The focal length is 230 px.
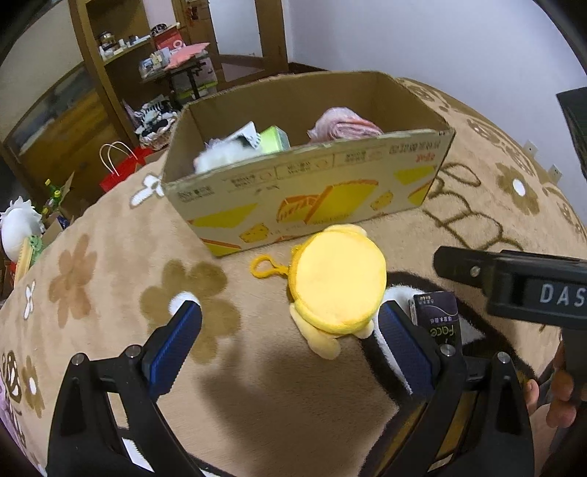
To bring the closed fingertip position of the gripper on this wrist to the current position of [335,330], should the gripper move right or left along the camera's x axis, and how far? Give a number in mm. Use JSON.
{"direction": "right", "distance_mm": 31}

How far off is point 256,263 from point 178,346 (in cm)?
14.0

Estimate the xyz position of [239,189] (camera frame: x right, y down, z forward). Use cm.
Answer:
(-3.6, -3.4, 15.2)

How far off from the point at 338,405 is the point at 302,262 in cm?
12.3

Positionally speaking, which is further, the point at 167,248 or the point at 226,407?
the point at 167,248

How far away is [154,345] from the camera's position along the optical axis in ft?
0.22

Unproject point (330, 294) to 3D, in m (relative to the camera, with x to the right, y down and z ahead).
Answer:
(0.028, 0.039, 0.155)

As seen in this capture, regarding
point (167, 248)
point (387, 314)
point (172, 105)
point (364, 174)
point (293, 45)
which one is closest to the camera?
point (387, 314)

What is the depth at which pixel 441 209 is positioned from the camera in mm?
228

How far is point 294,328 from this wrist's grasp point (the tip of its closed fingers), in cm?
6.8

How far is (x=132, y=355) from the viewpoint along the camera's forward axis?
2.38 inches

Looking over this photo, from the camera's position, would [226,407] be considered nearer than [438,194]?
Yes

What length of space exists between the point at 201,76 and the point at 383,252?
147.2 centimetres

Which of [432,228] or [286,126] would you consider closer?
[432,228]

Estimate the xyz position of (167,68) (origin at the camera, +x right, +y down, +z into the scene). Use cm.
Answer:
(-56.8, -78.7, 69.9)

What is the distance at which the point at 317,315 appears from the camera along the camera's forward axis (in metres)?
0.15

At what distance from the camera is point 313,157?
0.463ft

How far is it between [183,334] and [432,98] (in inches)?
24.68

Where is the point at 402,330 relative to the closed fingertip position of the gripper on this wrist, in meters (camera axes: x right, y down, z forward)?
(0.048, 0.004, -0.048)

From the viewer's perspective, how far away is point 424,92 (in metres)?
0.41

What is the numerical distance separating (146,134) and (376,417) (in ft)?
4.25

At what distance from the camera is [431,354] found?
63 millimetres

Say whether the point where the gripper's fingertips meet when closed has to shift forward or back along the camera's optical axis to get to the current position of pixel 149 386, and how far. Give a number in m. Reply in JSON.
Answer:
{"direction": "back", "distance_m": 0.077}

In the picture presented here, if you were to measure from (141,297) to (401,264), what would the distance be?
27.8 centimetres

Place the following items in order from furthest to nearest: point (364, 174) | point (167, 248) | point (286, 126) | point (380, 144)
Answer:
point (286, 126) > point (167, 248) > point (364, 174) > point (380, 144)

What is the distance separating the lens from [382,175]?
17.4 cm

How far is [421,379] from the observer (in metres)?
0.06
